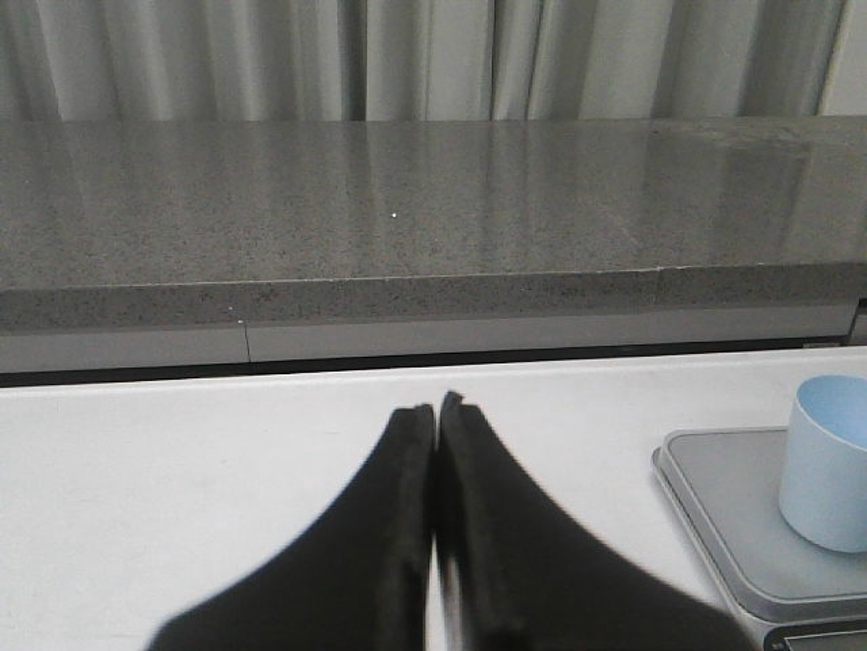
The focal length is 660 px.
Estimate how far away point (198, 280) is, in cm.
56.8
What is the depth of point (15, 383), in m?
0.59
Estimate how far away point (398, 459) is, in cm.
9.9
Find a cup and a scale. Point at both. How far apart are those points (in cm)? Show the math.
Cup: pixel (822, 487), depth ≈ 37.7 cm
Scale: pixel (795, 593), depth ≈ 36.7 cm
Gap across the image ≈ 5.9 cm
Depth gap = 37.7 - 36.7 = 1.0 cm
Straight-line distance = √(gap across the image² + depth gap²) = √(5.9² + 1.0²) = 6.0 cm
